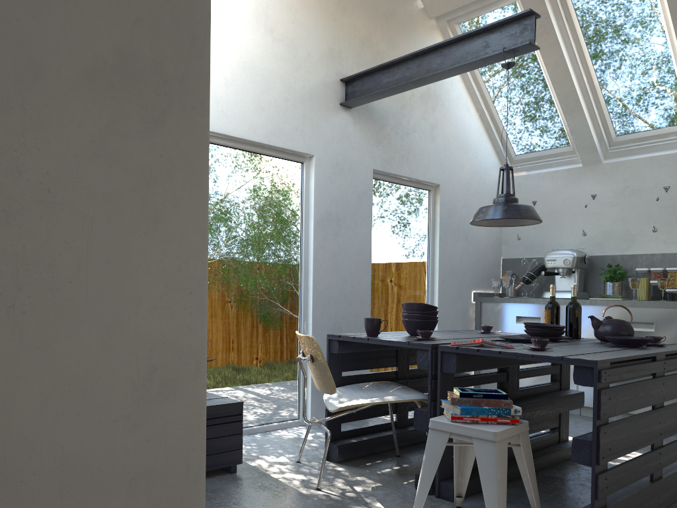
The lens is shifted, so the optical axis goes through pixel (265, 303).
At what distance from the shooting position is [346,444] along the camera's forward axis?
361cm

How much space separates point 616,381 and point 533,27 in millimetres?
2244

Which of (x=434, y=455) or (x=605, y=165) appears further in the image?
(x=605, y=165)

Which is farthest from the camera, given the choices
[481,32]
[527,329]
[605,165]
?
[605,165]

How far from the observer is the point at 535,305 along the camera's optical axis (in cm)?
550

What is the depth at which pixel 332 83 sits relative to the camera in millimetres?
4637

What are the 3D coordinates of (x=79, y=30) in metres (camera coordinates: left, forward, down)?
(0.49, 1.53, -0.72)

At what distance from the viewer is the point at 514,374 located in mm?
3447

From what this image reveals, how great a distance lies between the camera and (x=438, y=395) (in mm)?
2984

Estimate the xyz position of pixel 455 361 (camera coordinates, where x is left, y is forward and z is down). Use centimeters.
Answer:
(-95, 291, 29)

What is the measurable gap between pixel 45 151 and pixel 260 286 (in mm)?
2914

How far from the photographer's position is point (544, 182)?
235 inches

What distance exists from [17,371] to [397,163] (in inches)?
172

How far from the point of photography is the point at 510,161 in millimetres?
6270

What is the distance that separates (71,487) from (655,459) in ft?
8.98

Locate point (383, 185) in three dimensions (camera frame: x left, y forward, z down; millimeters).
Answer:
(-1048, 5166, -1052)

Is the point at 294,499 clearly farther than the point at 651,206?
No

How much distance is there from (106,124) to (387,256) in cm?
395

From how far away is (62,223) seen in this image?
151 centimetres

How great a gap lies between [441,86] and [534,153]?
52.1 inches

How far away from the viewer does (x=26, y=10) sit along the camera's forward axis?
1.44 meters

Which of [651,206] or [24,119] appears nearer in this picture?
[24,119]

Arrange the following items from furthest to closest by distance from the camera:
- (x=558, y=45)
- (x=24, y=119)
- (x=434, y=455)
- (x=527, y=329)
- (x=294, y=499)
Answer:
(x=558, y=45), (x=527, y=329), (x=294, y=499), (x=434, y=455), (x=24, y=119)
